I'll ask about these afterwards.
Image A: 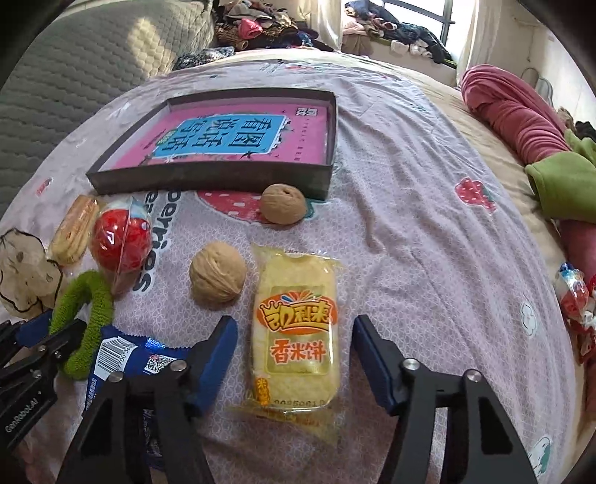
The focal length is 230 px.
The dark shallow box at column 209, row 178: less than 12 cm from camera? no
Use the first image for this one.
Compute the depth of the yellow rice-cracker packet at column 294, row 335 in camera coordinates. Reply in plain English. 9.5 cm.
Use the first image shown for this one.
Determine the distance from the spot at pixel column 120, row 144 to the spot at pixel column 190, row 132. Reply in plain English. About 11.4 cm.
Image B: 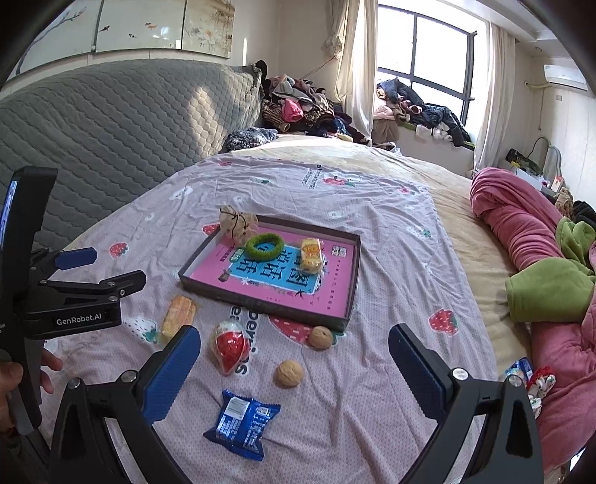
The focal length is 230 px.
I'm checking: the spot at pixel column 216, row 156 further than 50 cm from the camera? yes
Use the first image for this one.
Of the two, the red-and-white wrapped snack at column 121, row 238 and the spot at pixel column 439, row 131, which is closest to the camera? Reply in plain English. The red-and-white wrapped snack at column 121, row 238 is closer.
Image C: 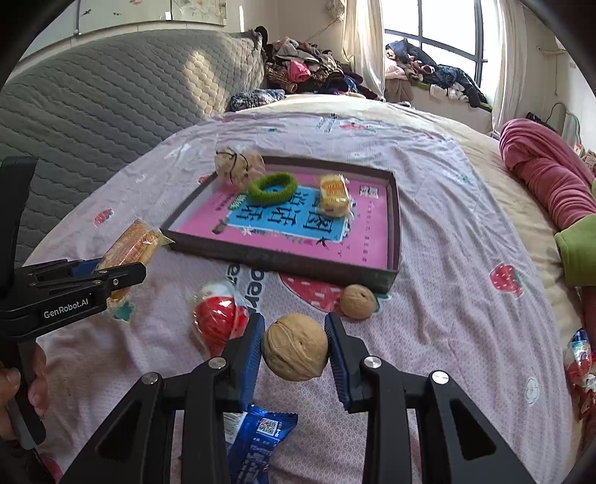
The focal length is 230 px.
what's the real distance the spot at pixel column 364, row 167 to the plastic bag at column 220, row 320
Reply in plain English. 33.2 cm or so.
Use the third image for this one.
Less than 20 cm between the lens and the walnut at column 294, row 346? yes
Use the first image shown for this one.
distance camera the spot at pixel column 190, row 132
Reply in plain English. 26.2 cm from the camera.
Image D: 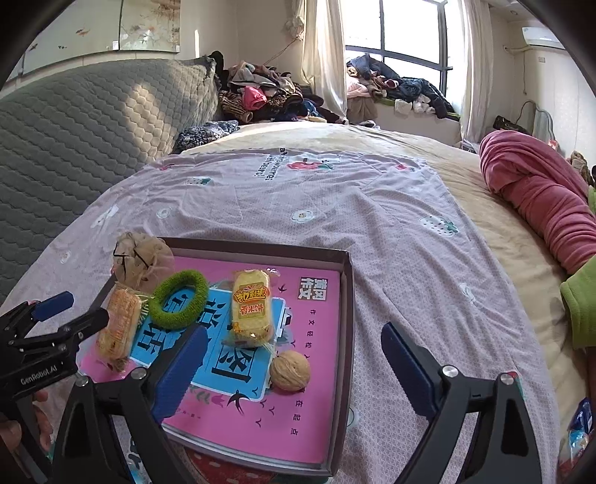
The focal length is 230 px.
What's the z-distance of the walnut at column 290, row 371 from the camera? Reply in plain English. 16.2 cm, roughly.
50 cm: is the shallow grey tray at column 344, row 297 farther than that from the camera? no
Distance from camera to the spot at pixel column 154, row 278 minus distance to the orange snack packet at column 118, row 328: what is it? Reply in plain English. 6.8 cm, approximately.
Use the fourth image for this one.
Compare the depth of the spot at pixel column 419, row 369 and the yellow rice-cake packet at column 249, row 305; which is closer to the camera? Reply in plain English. The spot at pixel column 419, row 369, it seems.
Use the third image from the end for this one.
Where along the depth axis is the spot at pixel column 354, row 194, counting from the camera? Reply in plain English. I'd estimate 68.6 cm.
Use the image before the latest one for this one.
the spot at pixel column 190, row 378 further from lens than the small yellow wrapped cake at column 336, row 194 no
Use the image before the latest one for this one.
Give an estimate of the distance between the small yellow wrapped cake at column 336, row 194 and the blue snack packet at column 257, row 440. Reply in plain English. I'd say 29.3 cm.
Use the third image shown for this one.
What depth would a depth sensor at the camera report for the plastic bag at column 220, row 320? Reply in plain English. 16.1 cm or so.
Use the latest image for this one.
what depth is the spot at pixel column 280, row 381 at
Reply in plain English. About 16.1 cm.
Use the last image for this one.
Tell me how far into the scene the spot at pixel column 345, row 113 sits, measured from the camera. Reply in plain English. Looks like 187.2 cm.
